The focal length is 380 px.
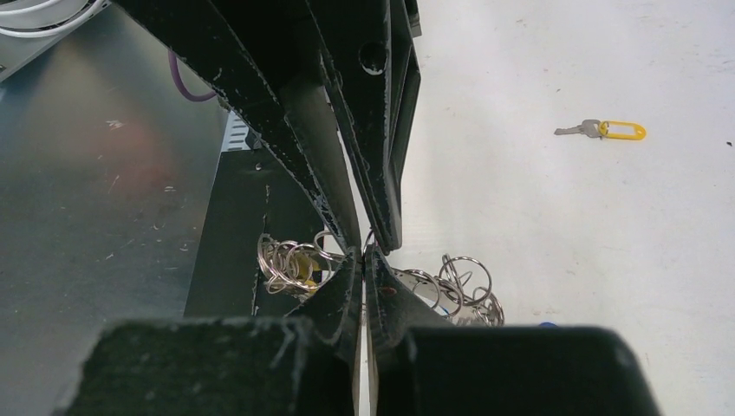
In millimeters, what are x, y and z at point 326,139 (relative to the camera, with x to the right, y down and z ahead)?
(-16, -27, 140)

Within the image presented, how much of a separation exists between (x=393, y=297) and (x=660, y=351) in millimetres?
319

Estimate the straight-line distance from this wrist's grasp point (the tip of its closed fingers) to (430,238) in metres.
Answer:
0.218

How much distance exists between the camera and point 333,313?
0.082m

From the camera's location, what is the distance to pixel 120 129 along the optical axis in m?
0.460

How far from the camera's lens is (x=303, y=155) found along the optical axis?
122mm

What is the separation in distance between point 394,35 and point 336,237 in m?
0.077

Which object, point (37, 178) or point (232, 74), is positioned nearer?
point (232, 74)

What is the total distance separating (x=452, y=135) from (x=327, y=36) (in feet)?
1.113

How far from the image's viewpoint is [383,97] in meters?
0.107

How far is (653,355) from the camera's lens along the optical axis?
29.5 cm

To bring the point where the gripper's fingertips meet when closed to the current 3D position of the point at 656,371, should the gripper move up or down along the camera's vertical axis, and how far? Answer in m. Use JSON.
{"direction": "down", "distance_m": 0.107}

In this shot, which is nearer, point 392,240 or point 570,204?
point 392,240

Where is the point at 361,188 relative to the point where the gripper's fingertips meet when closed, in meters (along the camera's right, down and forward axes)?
(-0.001, -0.026, -0.018)

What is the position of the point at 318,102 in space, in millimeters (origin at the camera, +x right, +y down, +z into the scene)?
(-18, -40, 137)

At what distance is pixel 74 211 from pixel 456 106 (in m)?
0.444

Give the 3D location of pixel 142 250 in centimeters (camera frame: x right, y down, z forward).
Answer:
(-22.9, 4.0, 37.6)

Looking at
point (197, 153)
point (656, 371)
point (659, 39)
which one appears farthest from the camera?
point (659, 39)

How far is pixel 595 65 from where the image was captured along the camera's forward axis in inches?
17.71

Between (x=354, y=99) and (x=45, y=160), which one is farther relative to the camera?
(x=45, y=160)

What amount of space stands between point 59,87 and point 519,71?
609mm

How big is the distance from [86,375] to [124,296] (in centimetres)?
39.2

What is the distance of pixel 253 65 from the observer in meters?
0.100

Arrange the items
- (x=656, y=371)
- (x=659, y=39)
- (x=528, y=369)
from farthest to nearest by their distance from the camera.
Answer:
(x=659, y=39), (x=656, y=371), (x=528, y=369)

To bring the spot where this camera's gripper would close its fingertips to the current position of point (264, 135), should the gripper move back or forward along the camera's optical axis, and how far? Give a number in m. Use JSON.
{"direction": "back", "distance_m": 0.032}

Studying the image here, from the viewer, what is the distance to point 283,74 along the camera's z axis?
11.3 cm

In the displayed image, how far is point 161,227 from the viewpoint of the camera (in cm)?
38.8
